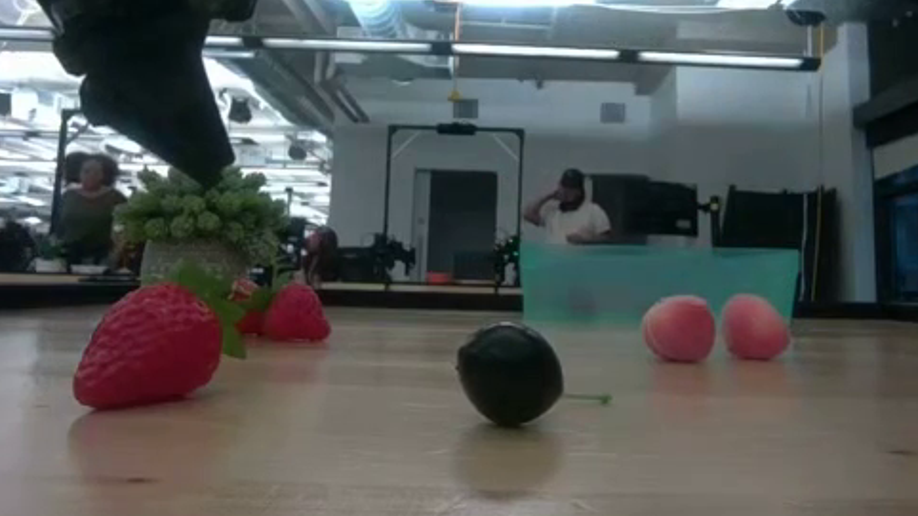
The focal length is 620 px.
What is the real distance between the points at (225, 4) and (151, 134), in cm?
9.0
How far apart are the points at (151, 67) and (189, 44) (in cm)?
2.2
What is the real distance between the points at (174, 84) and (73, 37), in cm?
6.0
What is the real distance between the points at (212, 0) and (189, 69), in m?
0.073
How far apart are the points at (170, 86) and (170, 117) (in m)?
0.016
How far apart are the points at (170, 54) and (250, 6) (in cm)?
8.4
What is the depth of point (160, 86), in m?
0.314
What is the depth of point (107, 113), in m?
0.350
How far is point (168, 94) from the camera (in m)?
0.315
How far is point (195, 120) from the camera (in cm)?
32.2
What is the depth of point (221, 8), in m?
0.380
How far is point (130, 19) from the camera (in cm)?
29.4
